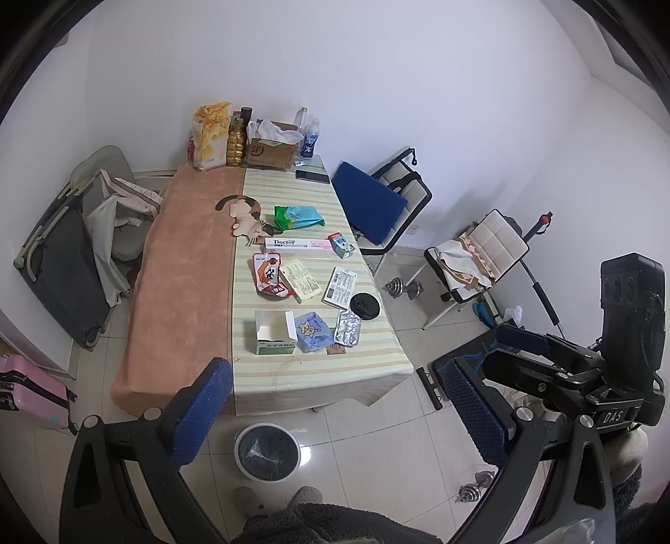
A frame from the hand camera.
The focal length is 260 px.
From where this photo was taken, how far away is the black lid at [364, 306]?
From the lens, the black lid at [364, 306] is about 727 millimeters away.
What's the 3D distance the table at [293, 377] to the open box at [274, 333]?
In the real scene, the table at [293, 377] and the open box at [274, 333] are separated by 115 millimeters, point to point.
Distance between the blue packet at [312, 331] and the blister pack at [349, 329] please
From the blue packet at [312, 331] to the blister pack at [349, 329] it is 113 millimeters.
Compute the depth of the open box at [274, 333] in camera coordinates.
Relative to the camera, the open box at [274, 333] sits at a depth of 525 millimeters.
What's the 3D distance the black lid at [364, 306] to the bin at [267, 452]?
The 3D distance between the black lid at [364, 306] and the bin at [267, 452] comes to 812 millimeters.
